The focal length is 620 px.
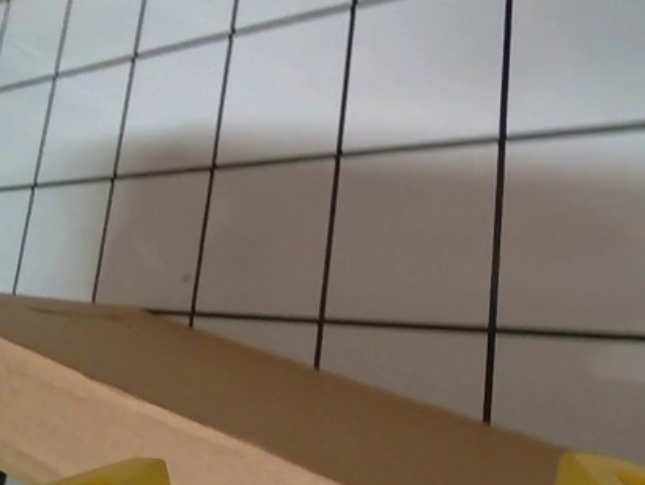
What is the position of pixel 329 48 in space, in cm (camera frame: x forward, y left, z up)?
(39.8, -0.5, 12.3)

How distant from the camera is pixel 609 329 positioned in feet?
0.90

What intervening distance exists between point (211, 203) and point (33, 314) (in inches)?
5.85

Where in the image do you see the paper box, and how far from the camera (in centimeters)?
[318, 427], 20.8 centimeters

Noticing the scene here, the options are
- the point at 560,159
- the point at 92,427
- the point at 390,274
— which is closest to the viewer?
the point at 92,427

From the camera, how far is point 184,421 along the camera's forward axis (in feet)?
0.60

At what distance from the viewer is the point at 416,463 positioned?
0.619ft

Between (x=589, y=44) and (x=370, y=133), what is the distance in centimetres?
12.6

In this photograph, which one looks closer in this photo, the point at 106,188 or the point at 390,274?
the point at 390,274

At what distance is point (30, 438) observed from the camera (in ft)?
0.72

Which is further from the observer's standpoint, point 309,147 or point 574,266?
point 309,147

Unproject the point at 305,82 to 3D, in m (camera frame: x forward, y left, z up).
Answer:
(0.402, 0.010, 0.102)

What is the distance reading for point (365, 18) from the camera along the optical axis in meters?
0.39

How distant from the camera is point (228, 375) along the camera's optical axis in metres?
0.27

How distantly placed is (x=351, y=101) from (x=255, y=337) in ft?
0.51

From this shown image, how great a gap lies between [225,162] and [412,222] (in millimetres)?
148

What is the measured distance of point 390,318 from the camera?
33.4 cm

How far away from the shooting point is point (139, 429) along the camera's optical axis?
0.19 meters
